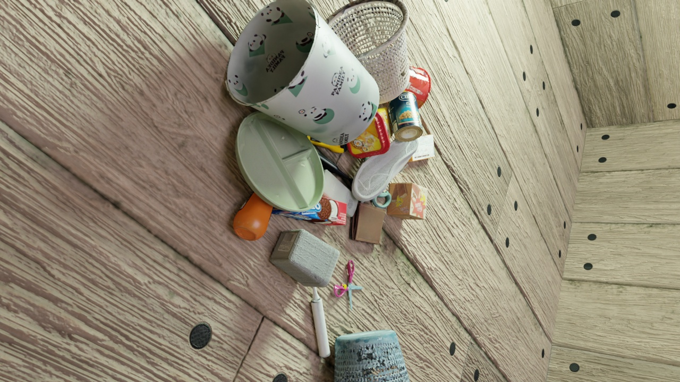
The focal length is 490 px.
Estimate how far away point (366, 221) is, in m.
1.286
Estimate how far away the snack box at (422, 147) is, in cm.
153.2
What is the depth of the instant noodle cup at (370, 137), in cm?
126.1
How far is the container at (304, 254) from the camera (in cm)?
105.6
